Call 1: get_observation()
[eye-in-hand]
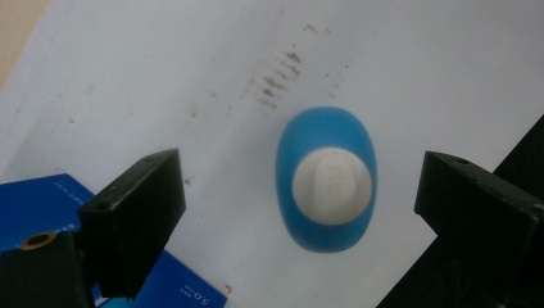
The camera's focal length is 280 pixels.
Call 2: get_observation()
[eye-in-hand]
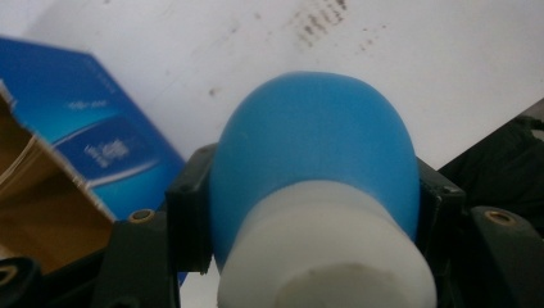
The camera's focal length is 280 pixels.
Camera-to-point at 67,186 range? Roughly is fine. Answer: 12 inches
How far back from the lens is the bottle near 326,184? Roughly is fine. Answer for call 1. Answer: 4 inches
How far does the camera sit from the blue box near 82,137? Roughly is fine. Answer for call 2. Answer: 9 inches
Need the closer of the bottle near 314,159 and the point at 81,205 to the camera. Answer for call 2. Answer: the bottle near 314,159
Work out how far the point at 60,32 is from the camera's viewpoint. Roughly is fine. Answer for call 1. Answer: 12 inches
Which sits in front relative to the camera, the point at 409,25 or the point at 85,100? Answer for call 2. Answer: the point at 85,100
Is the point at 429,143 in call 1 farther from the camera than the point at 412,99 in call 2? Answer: no
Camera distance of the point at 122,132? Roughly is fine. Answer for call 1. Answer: 13 inches
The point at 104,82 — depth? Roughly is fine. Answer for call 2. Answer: 12 inches
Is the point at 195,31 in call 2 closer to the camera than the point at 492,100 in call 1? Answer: no
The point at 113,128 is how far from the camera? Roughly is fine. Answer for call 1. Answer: 13 inches
